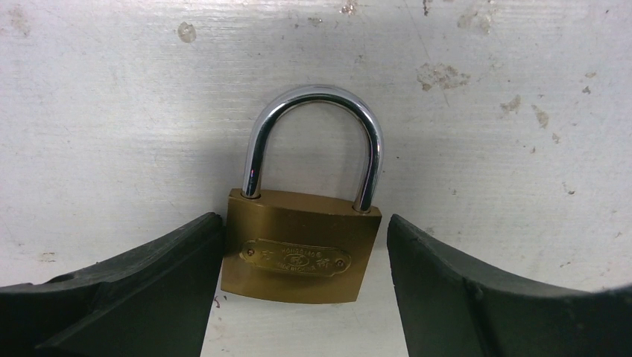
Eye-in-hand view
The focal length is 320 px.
Q: how far till the fingertips are even with the shackle at x=312, y=93
[cm]
A: 2.8
Q: Say the depth of the brass padlock at x=299, y=234. [cm]
A: 13.7
Q: Could you work out how far sideways the hand must move to line up with the brass padlock at x=299, y=234 (cm)? Positive means left.
A: 0.1
